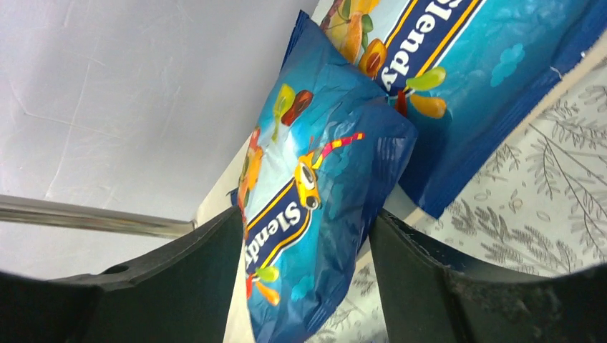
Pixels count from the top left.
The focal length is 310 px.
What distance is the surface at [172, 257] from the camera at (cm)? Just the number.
8.5
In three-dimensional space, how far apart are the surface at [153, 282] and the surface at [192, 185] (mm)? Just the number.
451
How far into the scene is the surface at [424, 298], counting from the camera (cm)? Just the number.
7.9
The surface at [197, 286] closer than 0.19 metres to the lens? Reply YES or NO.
YES
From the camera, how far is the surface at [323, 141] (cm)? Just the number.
17.1
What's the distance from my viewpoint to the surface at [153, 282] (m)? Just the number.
0.065
